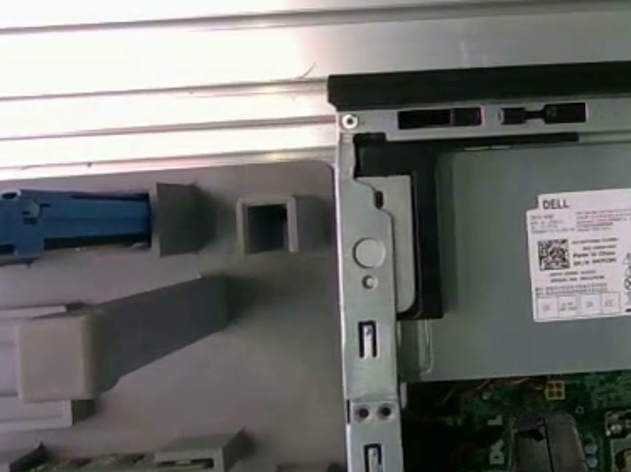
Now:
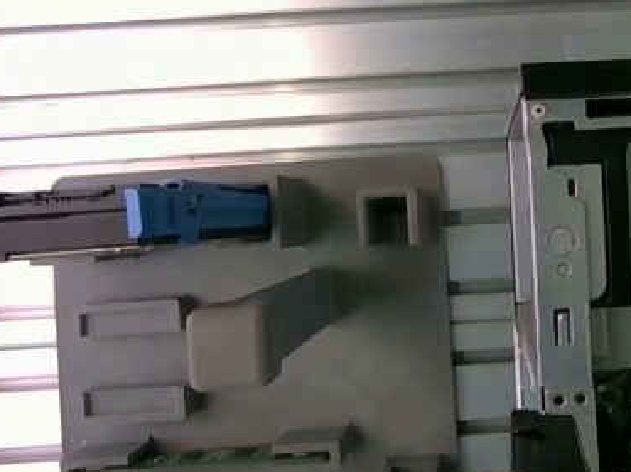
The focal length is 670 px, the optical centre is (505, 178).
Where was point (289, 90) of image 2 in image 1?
[190, 96]
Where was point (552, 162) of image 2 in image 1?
[359, 174]
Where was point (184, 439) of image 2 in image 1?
[74, 445]
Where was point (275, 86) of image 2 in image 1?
[176, 92]
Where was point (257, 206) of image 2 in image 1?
[132, 213]
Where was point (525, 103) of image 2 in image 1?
[338, 114]
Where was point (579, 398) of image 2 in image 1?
[384, 411]
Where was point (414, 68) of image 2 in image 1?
[309, 74]
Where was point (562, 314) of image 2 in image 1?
[368, 327]
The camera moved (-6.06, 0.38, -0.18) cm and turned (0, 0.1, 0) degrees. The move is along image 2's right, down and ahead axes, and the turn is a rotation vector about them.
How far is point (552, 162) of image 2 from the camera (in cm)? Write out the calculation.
Same point in image 1: (359, 174)
Lens distortion: small
Corrected for the turn = (359, 174) rotated by (0, -0.1, 0) degrees = (358, 174)
Shift in x = 358 - 552 = -194 px
Pixels from centre = 358 - 505 = -147 px
Depth = (focal length · move right - pixels from centre · move ahead) / shift = (670 · (-6.06) - (-147) · (-0.18)) / (-194) = (-4060.2 - 26.46) / (-194) = -4086.66 / (-194) = 21.1 cm
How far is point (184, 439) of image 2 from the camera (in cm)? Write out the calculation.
Same point in image 1: (74, 445)
Lens distortion: too large to triangulate
Depth by eye ≈ 36.6 cm
